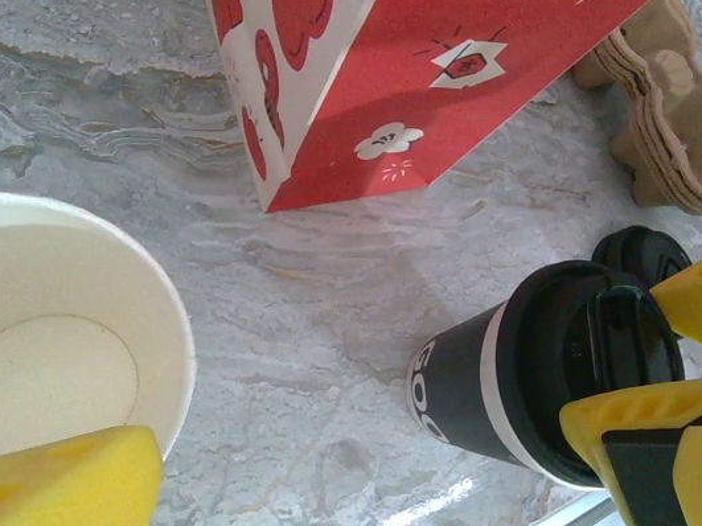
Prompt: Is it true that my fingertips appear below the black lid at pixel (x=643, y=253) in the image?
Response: Yes

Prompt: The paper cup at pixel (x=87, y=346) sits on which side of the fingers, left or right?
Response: Left

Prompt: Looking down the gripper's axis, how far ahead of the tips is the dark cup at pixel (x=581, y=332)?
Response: 9.3cm

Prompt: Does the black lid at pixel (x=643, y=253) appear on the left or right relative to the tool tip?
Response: Right

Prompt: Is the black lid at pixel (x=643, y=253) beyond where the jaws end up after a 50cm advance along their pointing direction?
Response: No

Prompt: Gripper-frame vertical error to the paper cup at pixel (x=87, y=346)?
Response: Down by 5.3cm

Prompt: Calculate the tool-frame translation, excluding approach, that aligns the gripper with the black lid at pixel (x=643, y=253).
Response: Right by 15.9cm and down by 7.9cm

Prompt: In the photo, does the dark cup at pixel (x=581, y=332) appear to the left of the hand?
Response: No

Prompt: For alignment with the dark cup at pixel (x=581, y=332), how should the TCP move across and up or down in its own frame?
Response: Right by 6.1cm and down by 3.4cm

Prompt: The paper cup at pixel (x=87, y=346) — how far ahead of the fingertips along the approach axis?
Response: 10.8cm

